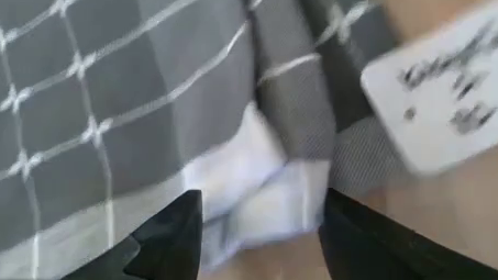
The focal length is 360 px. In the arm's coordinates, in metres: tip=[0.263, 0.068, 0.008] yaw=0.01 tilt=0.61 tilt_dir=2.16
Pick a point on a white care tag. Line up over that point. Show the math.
White care tag: pixel (475, 75)
Spot straight below the gripper: (263, 209)
Gap right in the picture: about 0.062 m
Gap up in the picture: about 0.040 m
Picture right, in the arm's axes = (cos(yaw), sin(yaw)) = (cos(0.01), sin(0.01)) = (1.000, 0.010)
Picture up, in the arm's axes = (-sin(yaw), cos(yaw)) = (-0.010, 1.000)
Move = gap right * picture right + gap up * picture up = 0.062 * (1.000, 0.010) + 0.040 * (-0.010, 1.000) = (0.062, 0.041) m
New position = tip + move = (0.263, 0.068) + (0.062, 0.041) = (0.325, 0.109) m
Distance to move = sqrt(0.062^2 + 0.041^2) = 0.074 m
Lined up before the move (within 0.02 m)? 0.074 >= 0.02, so no
